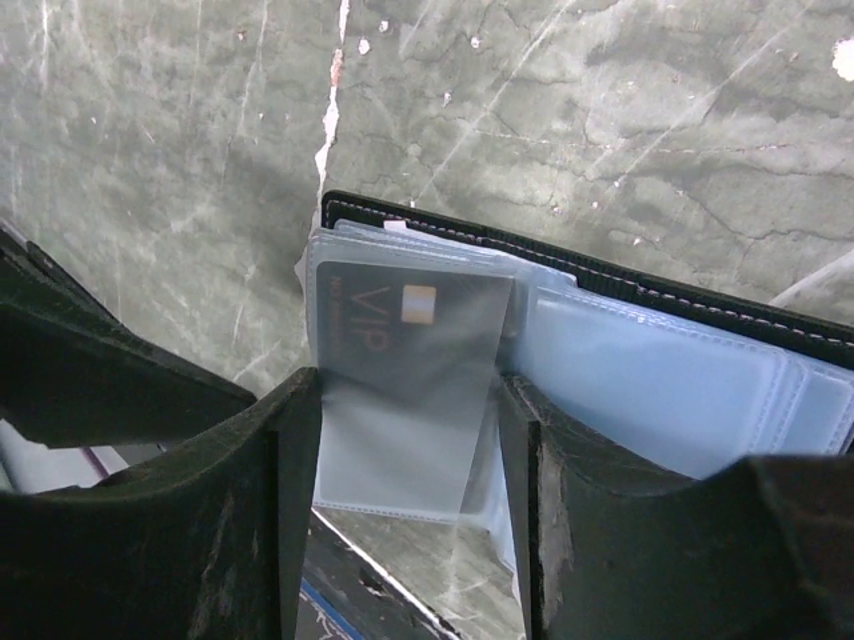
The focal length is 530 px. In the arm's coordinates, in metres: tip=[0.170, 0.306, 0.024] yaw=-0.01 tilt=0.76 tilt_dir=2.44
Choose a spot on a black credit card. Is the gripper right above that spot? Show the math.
Black credit card: pixel (402, 327)
Where the gripper would land: (426, 375)
Gap right in the image ≈ -0.003 m
Gap up in the image ≈ 0.017 m
Image right, in the arm's axes = (cos(yaw), sin(yaw)) = (cos(-0.01), sin(-0.01)) = (1.000, -0.010)
Image up, in the arm's axes = (-sin(yaw), cos(yaw)) = (0.010, 1.000)
Move = gap right × image right + gap up × image up = -0.003 × (1.000, -0.010) + 0.017 × (0.010, 1.000) = (-0.003, 0.017) m
Target = tip + move = (0.170, 0.306) + (-0.003, 0.017) = (0.167, 0.323) m
Length of the move = √((-0.003)² + 0.017²) = 0.017 m
Lined up (within 0.02 m)? 0.017 < 0.02, so yes
